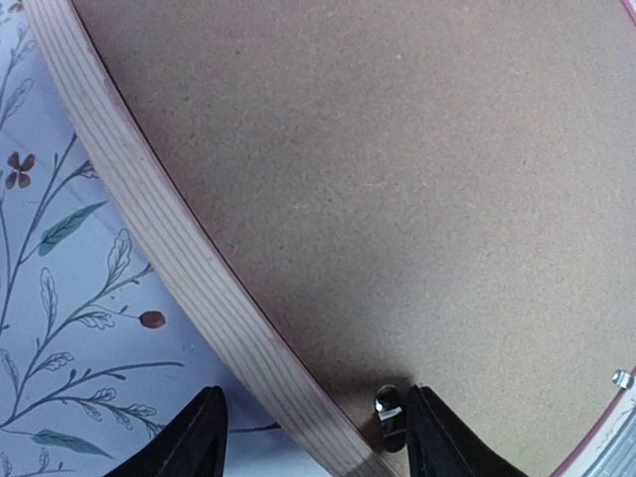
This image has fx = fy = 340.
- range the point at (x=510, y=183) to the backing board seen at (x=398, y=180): 1.7 in.
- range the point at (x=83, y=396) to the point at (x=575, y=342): 7.4 in.
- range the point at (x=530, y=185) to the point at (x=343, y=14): 3.4 in.
